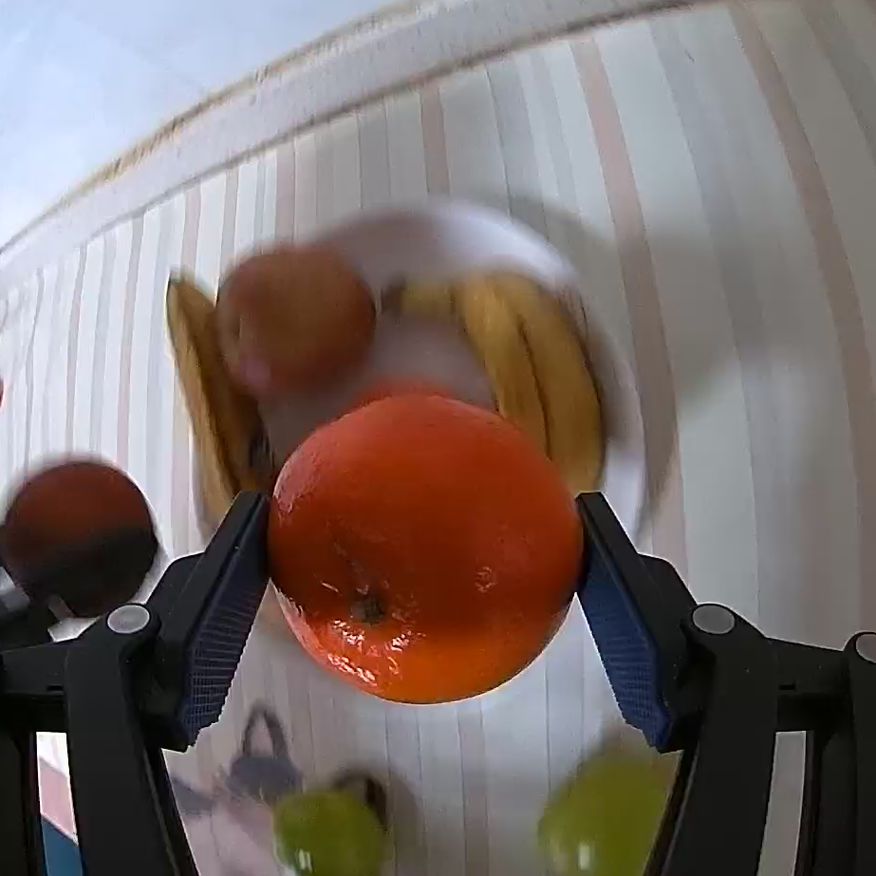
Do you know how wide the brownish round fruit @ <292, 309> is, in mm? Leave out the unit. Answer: 66
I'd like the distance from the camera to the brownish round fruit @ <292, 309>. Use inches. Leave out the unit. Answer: 8.5
